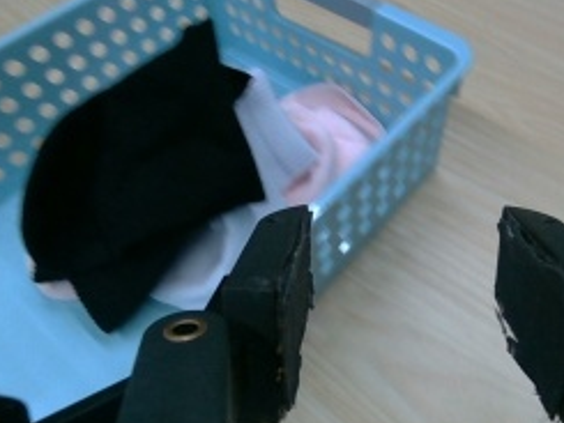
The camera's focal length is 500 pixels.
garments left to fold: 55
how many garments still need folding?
there are 55 garments left to fold.
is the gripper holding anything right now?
no, its jaws are open with nothing between them.
how much further back is the point at (150, 8) compared to the black cloth located at (134, 168)
No need to be exact. Spell it out.
seven centimetres
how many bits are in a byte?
eight bits
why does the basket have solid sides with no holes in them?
it doesn't, the sides of the basket are full of round holes.
Depth estimate for the light-blue perforated basket located at (424, 44), please. No need to be exact. Spell it out.
twenty-five centimetres
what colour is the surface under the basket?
light wood brown
Distance, the light-blue perforated basket located at (424, 44) to the point at (493, 214)? No need to be exact. Spell it out.
ten centimetres
